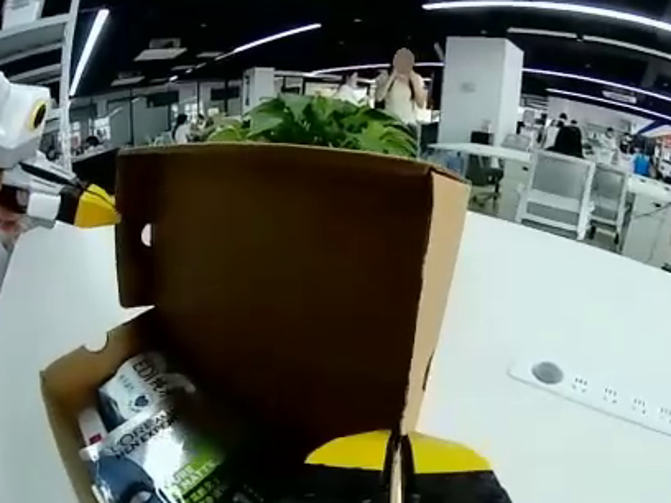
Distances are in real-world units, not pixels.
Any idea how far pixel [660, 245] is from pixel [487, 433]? 2925 mm
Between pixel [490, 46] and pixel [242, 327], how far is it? 5426 mm
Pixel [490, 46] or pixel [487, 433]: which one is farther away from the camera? pixel [490, 46]
